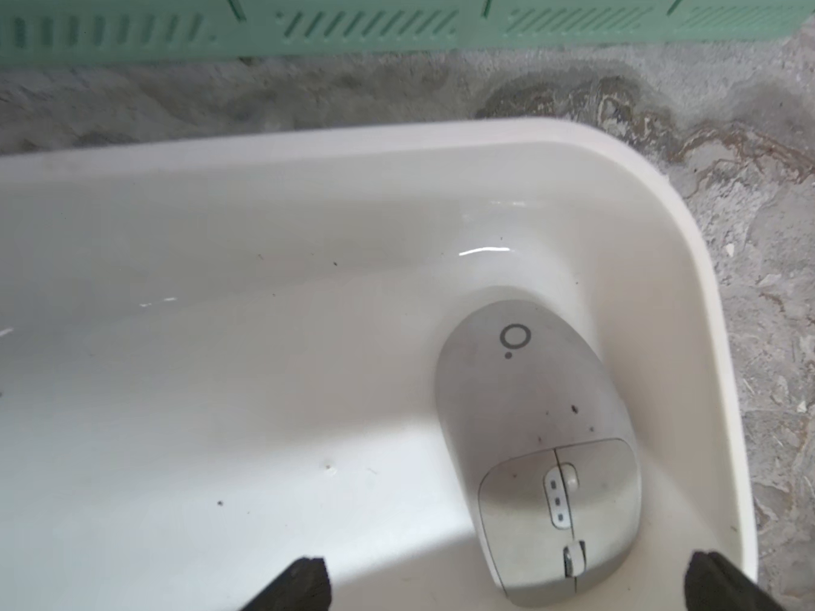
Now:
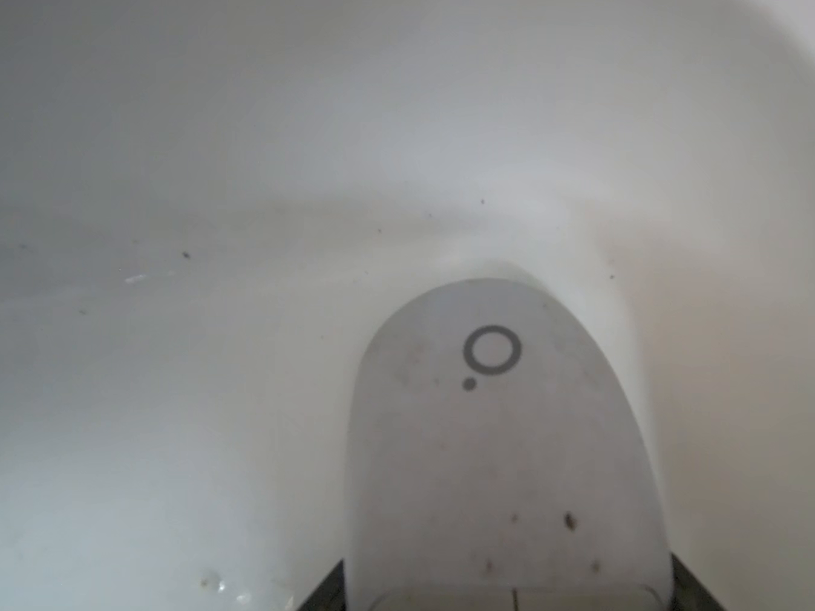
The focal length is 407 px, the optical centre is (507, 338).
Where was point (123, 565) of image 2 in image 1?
[277, 453]
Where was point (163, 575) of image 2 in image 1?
[300, 462]
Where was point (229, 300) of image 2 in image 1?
[354, 289]
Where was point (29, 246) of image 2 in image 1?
[251, 256]
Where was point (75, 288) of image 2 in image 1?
[272, 280]
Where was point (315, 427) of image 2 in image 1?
[397, 369]
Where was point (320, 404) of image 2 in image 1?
[401, 355]
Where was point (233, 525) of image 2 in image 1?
[344, 430]
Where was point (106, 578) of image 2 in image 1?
[266, 461]
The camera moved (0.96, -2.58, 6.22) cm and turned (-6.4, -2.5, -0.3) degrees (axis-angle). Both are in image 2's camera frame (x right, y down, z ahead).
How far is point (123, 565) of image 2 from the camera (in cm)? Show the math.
In image 1: (277, 453)
Lens distortion: small, but non-square pixels can throw off triangulation
Depth by eye ≈ 9.0 cm
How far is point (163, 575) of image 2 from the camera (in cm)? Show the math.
In image 1: (300, 462)
Lens distortion: small, but non-square pixels can throw off triangulation
Depth by eye ≈ 9.2 cm
